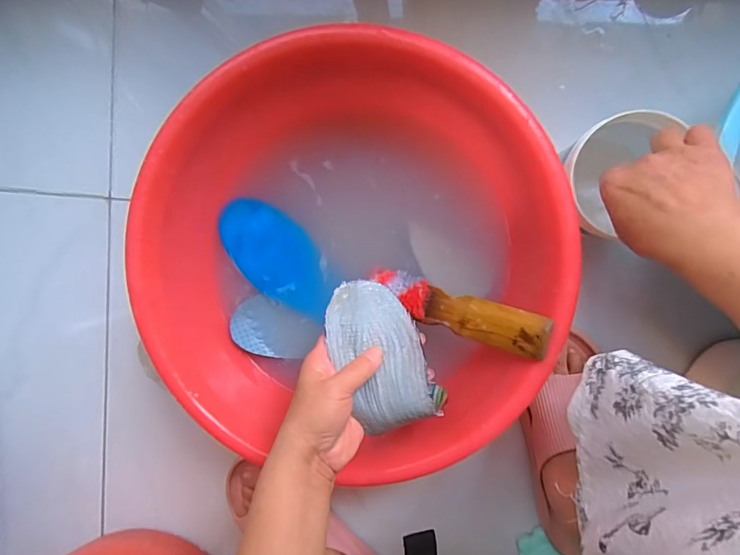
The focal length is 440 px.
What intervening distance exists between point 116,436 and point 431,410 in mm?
509

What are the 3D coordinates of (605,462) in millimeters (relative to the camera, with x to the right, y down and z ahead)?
(184, 145, 343)

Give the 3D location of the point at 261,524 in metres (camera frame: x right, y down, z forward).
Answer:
(-0.078, 0.177, 0.315)

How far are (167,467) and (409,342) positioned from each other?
460 millimetres

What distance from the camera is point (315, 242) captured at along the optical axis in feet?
1.645

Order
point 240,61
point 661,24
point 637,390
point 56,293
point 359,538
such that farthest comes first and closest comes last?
point 56,293 > point 359,538 > point 661,24 > point 240,61 > point 637,390

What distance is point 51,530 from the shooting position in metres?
0.652

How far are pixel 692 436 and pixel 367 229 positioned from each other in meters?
0.343

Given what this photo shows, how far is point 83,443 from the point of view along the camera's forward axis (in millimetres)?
639

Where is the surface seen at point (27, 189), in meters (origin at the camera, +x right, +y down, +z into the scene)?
(-0.457, -0.118, 0.589)

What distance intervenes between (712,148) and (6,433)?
927 millimetres

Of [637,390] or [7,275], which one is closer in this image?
[637,390]

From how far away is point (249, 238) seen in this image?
20.03 inches

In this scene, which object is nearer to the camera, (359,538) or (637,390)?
(637,390)

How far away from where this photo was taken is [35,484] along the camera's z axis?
2.183 feet

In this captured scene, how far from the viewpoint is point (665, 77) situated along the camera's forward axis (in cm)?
48.7

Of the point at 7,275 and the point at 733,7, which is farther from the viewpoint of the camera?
the point at 7,275

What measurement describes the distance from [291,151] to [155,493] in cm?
51.8

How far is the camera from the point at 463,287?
1.613 feet

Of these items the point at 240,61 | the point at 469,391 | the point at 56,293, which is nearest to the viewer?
the point at 240,61

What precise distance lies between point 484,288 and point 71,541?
68.8 centimetres

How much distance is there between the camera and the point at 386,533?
1.896ft

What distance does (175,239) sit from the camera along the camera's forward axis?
462 millimetres
